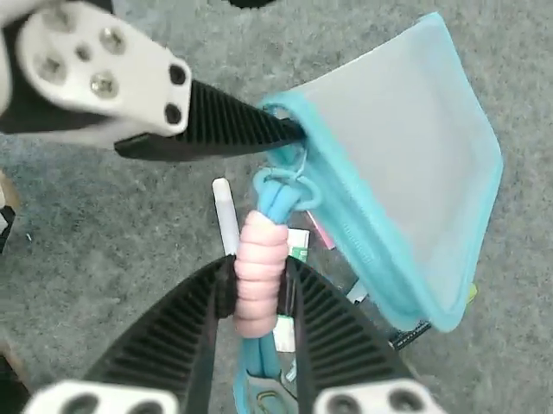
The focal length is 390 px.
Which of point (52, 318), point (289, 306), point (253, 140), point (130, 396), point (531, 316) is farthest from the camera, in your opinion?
point (531, 316)

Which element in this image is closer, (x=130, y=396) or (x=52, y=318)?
(x=130, y=396)

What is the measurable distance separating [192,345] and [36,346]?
0.214 m

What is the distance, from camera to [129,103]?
9.5cm

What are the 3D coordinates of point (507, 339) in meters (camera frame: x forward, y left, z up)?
(0.302, -0.172, -0.102)

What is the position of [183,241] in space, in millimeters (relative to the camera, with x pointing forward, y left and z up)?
(267, 69, -23)

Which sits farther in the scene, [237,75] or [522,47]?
[522,47]

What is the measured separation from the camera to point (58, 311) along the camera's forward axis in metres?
0.251

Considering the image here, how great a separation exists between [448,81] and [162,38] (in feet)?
0.705

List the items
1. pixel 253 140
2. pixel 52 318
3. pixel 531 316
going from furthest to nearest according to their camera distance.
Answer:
pixel 531 316 → pixel 52 318 → pixel 253 140

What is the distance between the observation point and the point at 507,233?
1.012 feet

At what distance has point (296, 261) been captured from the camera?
5.29 inches

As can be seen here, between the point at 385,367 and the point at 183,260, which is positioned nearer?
the point at 385,367

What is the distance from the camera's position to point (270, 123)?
156 mm

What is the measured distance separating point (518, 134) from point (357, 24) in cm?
15.8

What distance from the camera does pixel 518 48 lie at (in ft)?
1.062

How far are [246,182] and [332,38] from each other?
0.128 meters

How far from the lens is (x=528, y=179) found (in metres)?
0.316

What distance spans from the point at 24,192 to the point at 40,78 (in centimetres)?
21.1

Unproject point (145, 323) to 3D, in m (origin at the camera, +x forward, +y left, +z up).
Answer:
(0.095, 0.034, -0.028)

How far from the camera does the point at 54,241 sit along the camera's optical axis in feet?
0.832

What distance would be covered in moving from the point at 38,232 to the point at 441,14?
33.7cm

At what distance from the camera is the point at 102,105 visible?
0.292ft
